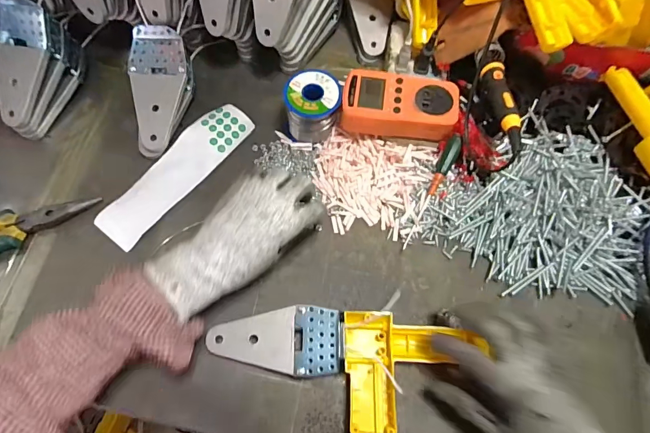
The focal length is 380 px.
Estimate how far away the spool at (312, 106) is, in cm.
46.0
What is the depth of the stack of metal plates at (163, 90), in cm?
47.2
